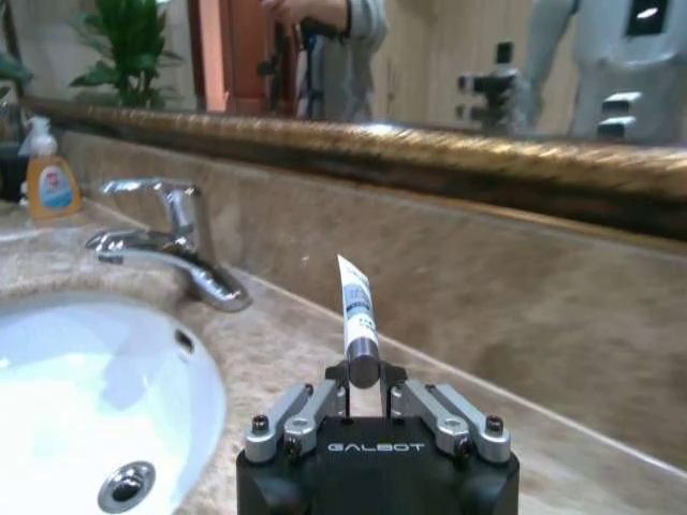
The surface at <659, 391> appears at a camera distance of 26.2 cm.
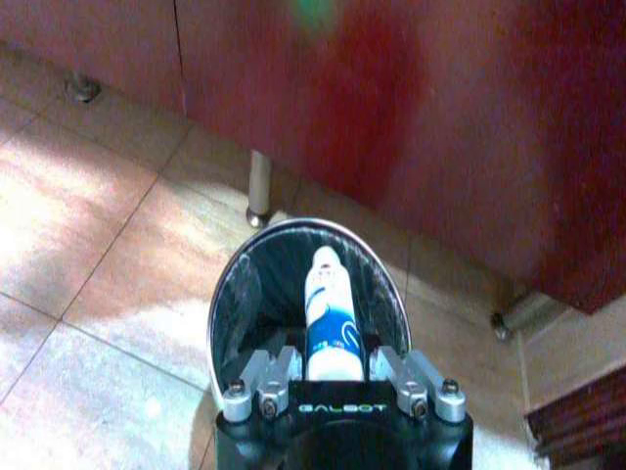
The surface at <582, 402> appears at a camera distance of 54.7 cm.
